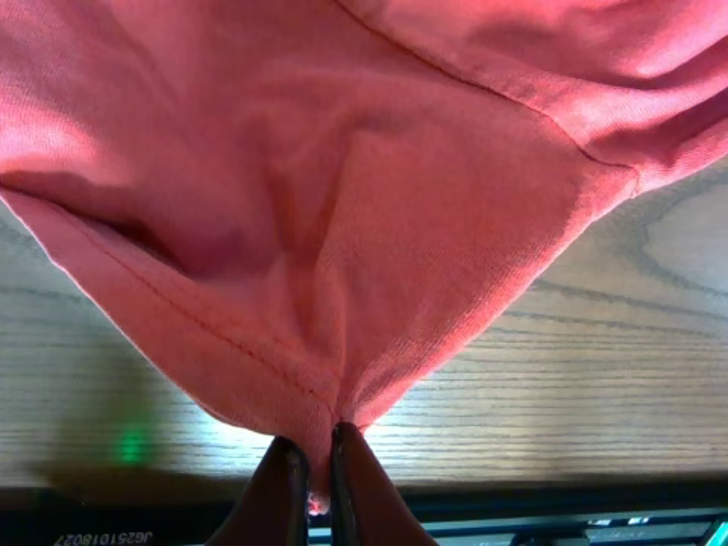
Q1. Give the depth of the surface at [102, 420] relative to the camera.
A) 0.134 metres
B) 0.049 metres
C) 0.223 metres
D) 0.081 metres
A1. C

Q2. Report the depth value at the surface at [493, 93].
A) 0.307 metres
B) 0.108 metres
C) 0.182 metres
A2. C

Q3. The surface at [689, 163] — depth?
A) 0.053 metres
B) 0.203 metres
C) 0.083 metres
D) 0.130 metres
A3. B

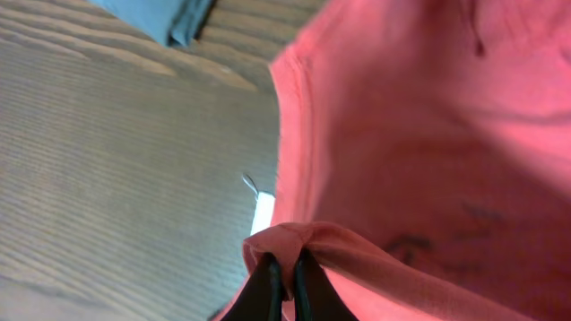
Q4. Give the depth of the surface at [376, 86] relative to the camera.
A) 0.068 metres
B) 0.167 metres
C) 0.043 metres
D) 0.107 metres
A4. B

Q5. Report the depth value at the surface at [177, 236].
A) 0.202 metres
B) 0.094 metres
A5. A

Q6. The surface at [29, 67] — depth?
A) 0.225 metres
B) 0.970 metres
C) 0.467 metres
A6. A

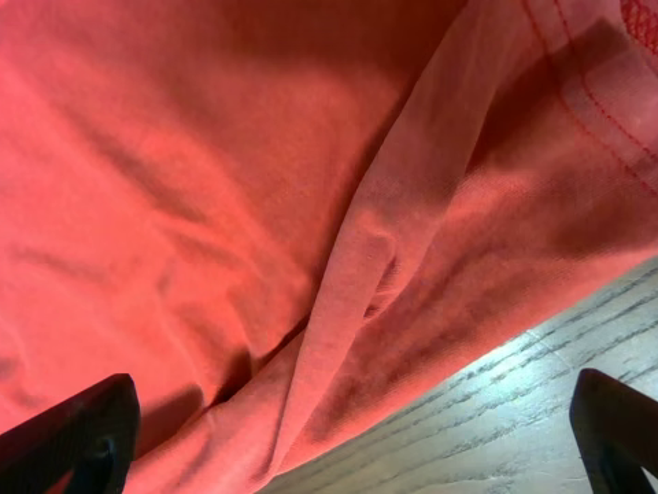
Q7. Give the depth of the surface at [270, 55] relative to the camera.
A) 0.142 metres
B) 0.072 metres
C) 0.545 metres
D) 0.278 metres
A7. A

Q8. Report the depth value at the surface at [88, 362].
A) 0.138 metres
B) 0.216 metres
A8. B

Q9. The surface at [98, 44] — depth?
A) 0.158 metres
B) 0.288 metres
A9. A

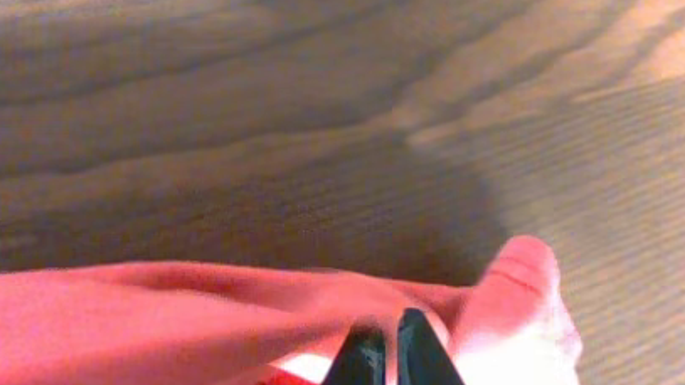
Q10. Give the depth of the surface at [463, 148] relative to the camera.
A) 0.708 metres
B) 0.222 metres
C) 0.396 metres
D) 1.266 metres
A10. B

Q11. Report the depth value at the surface at [372, 175].
A) 0.216 metres
B) 0.070 metres
C) 0.102 metres
D) 0.149 metres
A11. A

Q12. The surface at [58, 189] — depth?
A) 0.387 metres
B) 0.200 metres
A12. B

